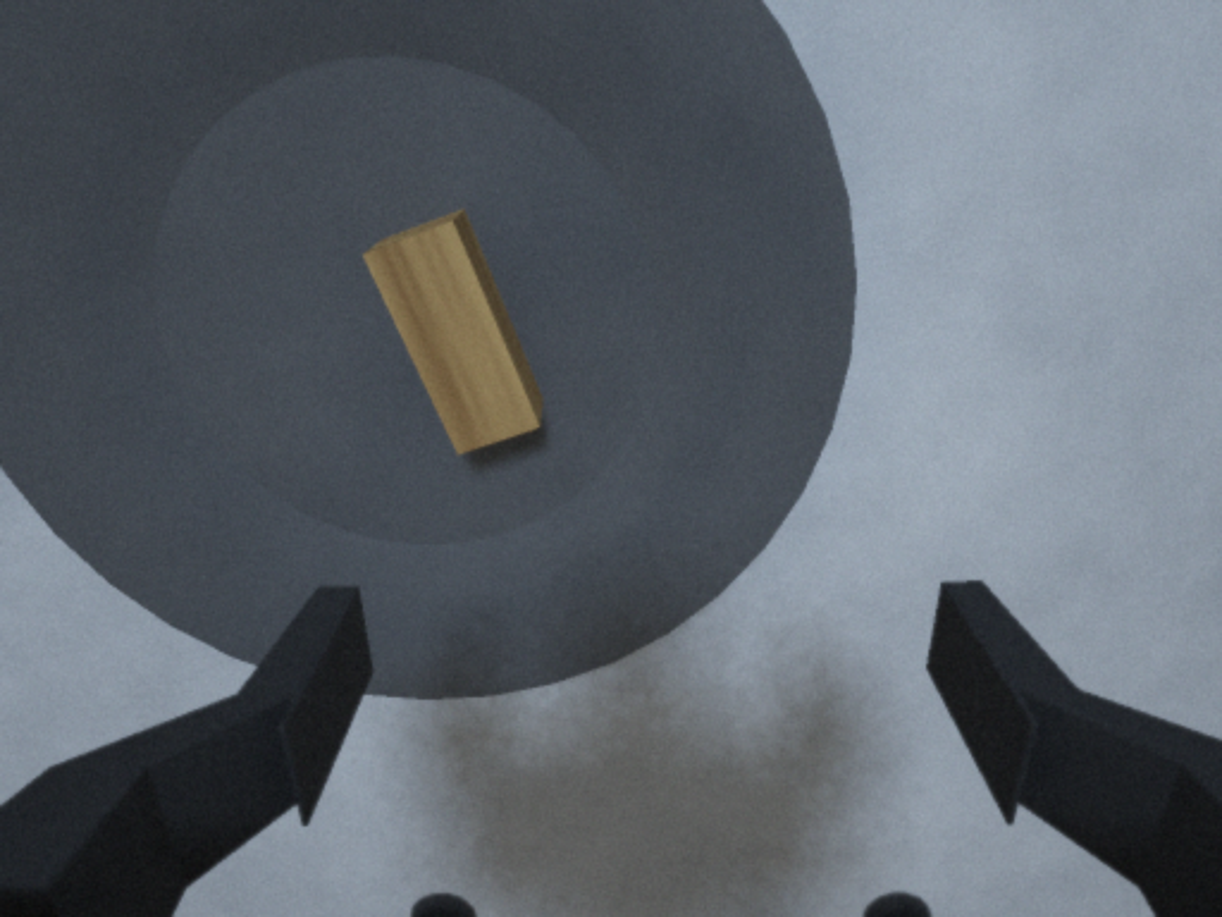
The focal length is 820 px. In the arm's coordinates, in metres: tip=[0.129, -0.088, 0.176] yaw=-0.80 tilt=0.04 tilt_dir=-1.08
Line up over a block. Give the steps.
Block: pixel (457, 330)
Going straight down, the gripper lands at: (621, 386)
Error right in the picture ≈ -0.036 m
Error up in the picture ≈ 0.021 m
Picture right, in the arm's axes = (cos(yaw), sin(yaw)) = (cos(-0.80), sin(-0.80)) = (0.697, -0.717)
Picture up, in the arm's axes = (-sin(yaw), cos(yaw)) = (0.717, 0.697)
Move = error right × picture right + error up × picture up = -0.036 × (0.697, -0.717) + 0.021 × (0.717, 0.697) = (-0.010, 0.040) m
Goal = tip + move = (0.129, -0.088) + (-0.010, 0.040) = (0.119, -0.048) m
Length of the move = √((-0.010)² + 0.040²) = 0.041 m
Lined up before the move (within 0.02 m)? 0.041 ≥ 0.02, so no
